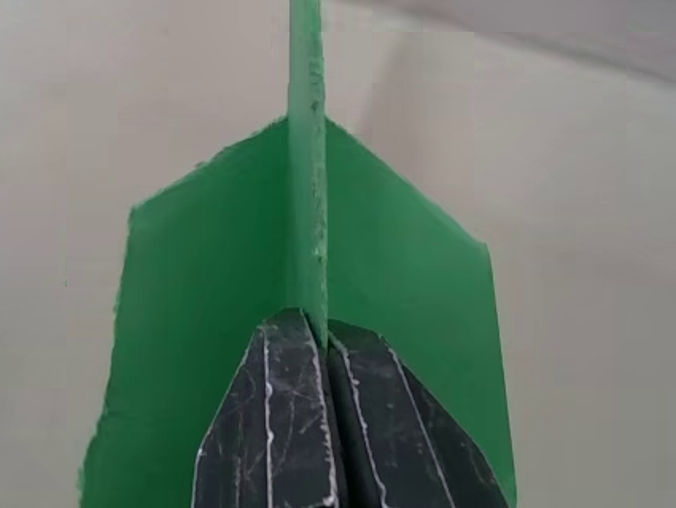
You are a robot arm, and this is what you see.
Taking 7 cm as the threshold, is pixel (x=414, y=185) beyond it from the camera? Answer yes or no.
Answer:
Yes.
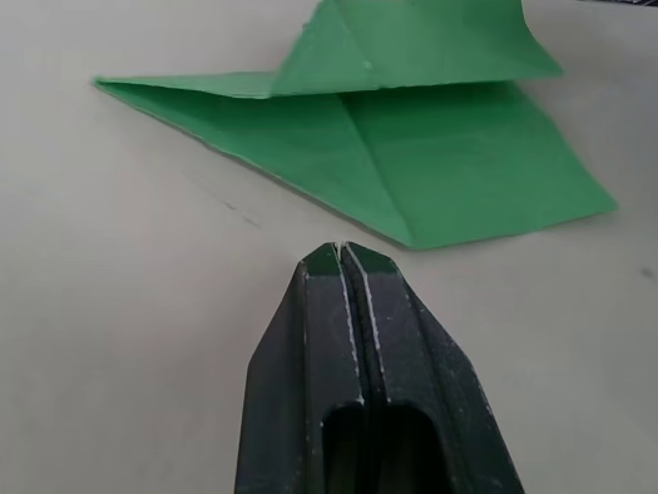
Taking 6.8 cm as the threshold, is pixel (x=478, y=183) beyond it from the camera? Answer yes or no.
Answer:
Yes.
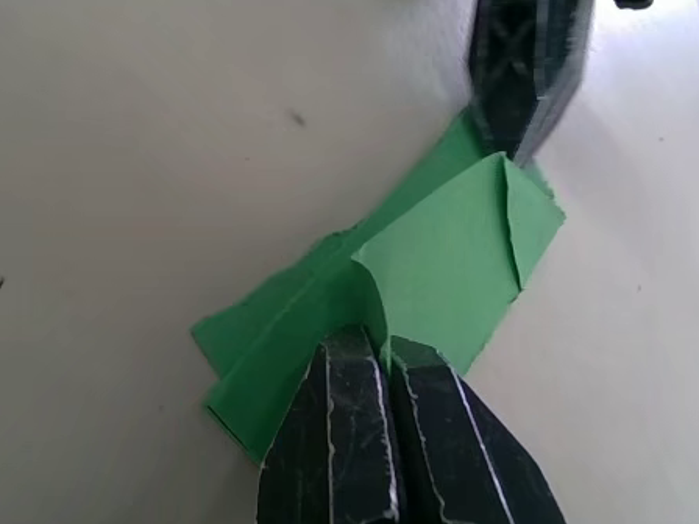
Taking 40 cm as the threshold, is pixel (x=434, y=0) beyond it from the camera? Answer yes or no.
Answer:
No.
